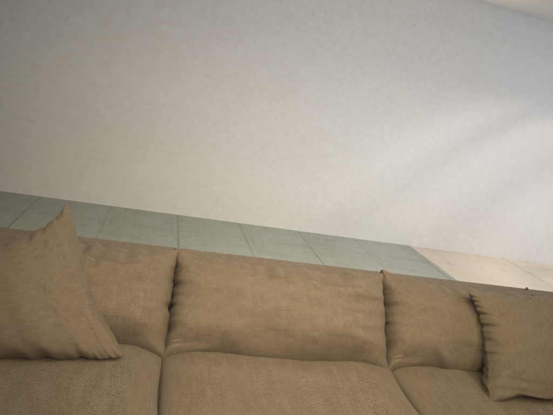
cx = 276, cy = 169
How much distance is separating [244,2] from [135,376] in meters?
3.46

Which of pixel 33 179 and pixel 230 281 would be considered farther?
pixel 33 179

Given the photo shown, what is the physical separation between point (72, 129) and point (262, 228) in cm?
189

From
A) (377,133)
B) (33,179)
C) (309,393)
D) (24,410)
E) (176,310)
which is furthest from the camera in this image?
(377,133)

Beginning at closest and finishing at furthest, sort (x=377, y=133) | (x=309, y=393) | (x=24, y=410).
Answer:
1. (x=24, y=410)
2. (x=309, y=393)
3. (x=377, y=133)

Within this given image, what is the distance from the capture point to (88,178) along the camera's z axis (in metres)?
4.17

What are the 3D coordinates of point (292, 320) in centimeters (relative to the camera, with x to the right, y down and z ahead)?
(5, 50, 159)

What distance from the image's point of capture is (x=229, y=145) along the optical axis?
4.37m

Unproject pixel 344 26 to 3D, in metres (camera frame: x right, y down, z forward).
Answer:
(0.63, -1.32, 4.37)

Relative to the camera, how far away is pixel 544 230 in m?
5.28

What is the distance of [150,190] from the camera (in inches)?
169

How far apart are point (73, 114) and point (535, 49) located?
4.48m

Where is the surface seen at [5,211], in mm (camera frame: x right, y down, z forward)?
(-2041, 310, 3598)

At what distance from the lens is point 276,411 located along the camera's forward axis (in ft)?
4.38

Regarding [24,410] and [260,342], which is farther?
[260,342]

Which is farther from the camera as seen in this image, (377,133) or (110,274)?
(377,133)

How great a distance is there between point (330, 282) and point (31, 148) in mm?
3292

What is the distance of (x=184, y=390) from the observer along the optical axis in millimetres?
1359

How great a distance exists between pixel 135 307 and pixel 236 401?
16.5 inches

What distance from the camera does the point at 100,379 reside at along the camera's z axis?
1.31 metres

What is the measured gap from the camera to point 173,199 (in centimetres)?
436

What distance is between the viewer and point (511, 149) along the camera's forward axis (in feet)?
16.4

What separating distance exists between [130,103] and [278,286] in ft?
9.69
